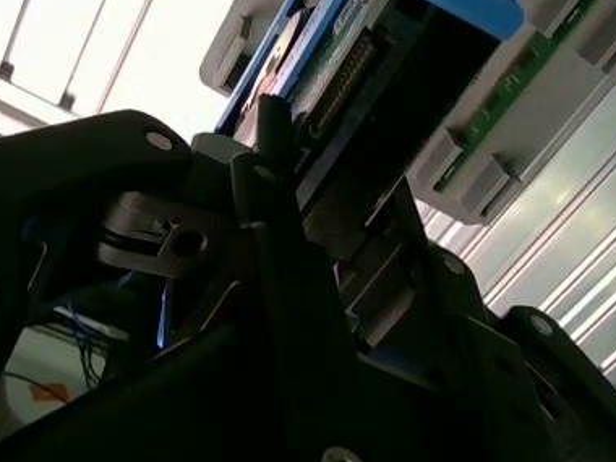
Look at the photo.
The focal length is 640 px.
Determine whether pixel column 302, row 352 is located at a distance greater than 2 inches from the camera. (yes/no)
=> Yes
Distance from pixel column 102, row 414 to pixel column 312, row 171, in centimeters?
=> 7.9 centimeters
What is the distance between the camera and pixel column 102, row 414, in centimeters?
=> 6.9 centimeters
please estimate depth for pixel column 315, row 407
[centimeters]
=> 7.4 centimeters
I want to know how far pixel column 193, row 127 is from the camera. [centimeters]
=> 39.9 centimeters
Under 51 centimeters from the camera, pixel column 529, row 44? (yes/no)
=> Yes
